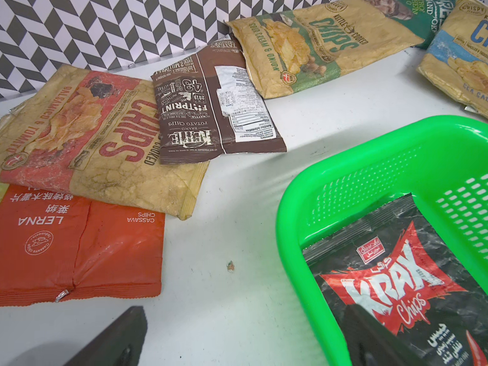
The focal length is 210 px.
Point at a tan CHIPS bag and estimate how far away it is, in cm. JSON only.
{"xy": [76, 142], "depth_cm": 26.4}
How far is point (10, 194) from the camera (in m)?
0.251
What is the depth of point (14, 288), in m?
0.207
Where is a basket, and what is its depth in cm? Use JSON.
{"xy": [448, 158], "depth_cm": 23.2}
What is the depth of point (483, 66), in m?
0.400
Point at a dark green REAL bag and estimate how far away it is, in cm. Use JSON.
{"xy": [421, 12], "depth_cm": 44.8}
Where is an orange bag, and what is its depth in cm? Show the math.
Position in the image: (61, 246)
Endpoints: (50, 192), (53, 301)
Size in pixels = sqrt((53 - 50)**2 + (301 - 192)**2) = 109 px
True size ~ 11.5 cm
Distance from the camera = focal length * true size / size in pixels = 210 * 11.5 / 109 = 22.2 cm
